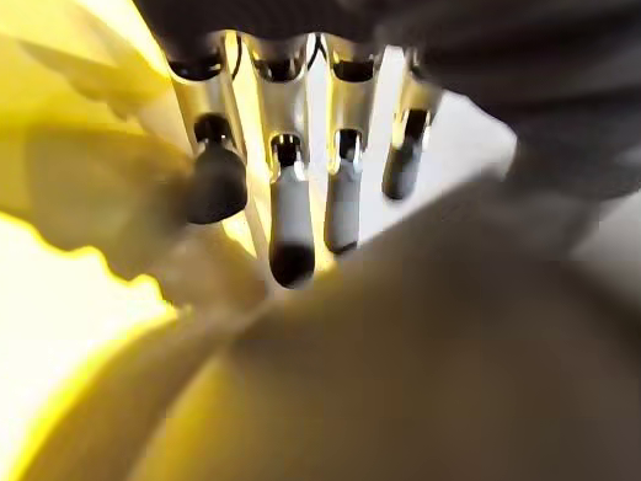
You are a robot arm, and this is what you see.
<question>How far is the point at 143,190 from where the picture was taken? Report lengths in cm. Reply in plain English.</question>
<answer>The distance between the lens and the point at 143,190 is 12.1cm.</answer>
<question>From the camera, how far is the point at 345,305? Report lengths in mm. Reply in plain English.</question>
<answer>Measured from the camera, the point at 345,305 is 104mm away.</answer>
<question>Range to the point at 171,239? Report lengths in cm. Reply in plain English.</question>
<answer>From where the picture was taken, the point at 171,239 is about 12.4cm away.</answer>
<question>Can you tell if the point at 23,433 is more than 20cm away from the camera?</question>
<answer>No</answer>
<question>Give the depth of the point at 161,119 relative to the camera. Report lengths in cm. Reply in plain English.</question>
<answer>The estimated depth of the point at 161,119 from the camera is 13.4cm.</answer>
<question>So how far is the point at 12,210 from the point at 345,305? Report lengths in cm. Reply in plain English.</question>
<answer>In the real scene, the point at 12,210 and the point at 345,305 are separated by 8.3cm, point to point.</answer>
